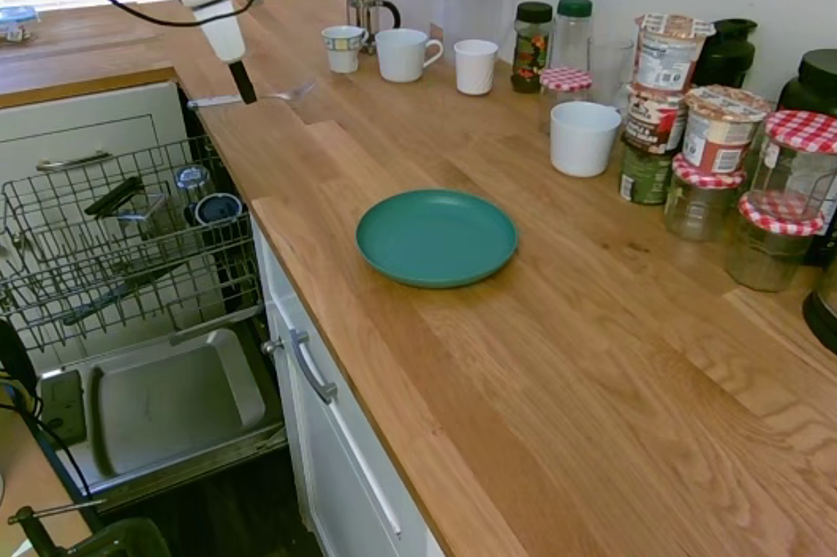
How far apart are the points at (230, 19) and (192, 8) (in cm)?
4.9
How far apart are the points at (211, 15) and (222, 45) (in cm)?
3.9
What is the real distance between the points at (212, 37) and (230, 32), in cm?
2.3
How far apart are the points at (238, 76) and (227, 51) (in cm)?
11.0
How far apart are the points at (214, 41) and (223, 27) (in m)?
0.022
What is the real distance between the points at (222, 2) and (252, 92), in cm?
17.7
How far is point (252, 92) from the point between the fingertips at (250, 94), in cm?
1.3
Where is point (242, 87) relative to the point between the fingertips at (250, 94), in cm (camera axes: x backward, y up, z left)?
2.4, 0.5, 0.5
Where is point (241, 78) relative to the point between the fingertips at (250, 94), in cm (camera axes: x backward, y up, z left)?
3.6, 1.7, 0.4
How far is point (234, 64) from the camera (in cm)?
89.3
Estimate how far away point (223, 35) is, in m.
0.790
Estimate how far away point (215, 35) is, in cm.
78.7
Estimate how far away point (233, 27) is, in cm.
79.0
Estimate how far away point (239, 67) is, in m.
0.900
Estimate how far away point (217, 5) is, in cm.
77.9
